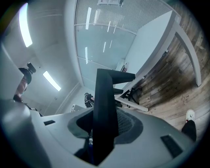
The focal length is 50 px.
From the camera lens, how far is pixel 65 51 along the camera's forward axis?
1.529 m

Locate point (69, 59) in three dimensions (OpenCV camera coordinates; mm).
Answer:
(-1648, -1105, 1887)

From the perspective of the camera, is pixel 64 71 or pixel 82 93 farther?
pixel 82 93

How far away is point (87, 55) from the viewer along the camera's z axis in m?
1.453

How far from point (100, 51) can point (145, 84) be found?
147.3 cm

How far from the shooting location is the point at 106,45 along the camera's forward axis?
3.428 ft

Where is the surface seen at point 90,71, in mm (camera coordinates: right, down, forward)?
(-606, -500, 1994)

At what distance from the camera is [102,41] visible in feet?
3.263

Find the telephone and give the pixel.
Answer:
[104,111]

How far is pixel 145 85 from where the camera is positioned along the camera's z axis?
104.2cm

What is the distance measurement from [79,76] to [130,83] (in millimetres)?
2750

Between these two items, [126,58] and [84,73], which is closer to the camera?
[126,58]

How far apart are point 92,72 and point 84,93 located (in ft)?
6.039

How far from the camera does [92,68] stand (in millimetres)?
1818

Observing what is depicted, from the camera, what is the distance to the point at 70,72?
238.7cm

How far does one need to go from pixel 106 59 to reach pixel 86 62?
0.842 meters

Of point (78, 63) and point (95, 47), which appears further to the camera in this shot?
point (78, 63)

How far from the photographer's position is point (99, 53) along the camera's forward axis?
1.260m
